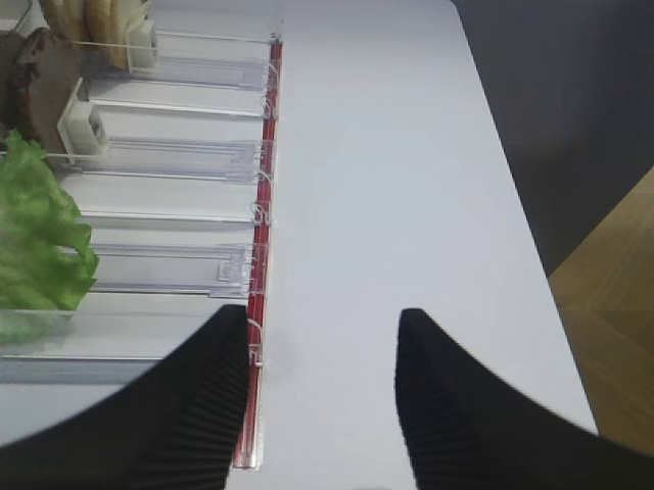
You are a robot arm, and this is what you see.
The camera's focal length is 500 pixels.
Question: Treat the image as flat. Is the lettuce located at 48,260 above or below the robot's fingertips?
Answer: above

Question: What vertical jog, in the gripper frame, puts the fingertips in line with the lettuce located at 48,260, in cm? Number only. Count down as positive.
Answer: 4.5

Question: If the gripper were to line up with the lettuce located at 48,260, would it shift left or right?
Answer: left

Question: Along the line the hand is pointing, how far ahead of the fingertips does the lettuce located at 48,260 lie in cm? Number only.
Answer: 13.7

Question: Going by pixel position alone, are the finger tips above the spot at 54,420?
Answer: yes

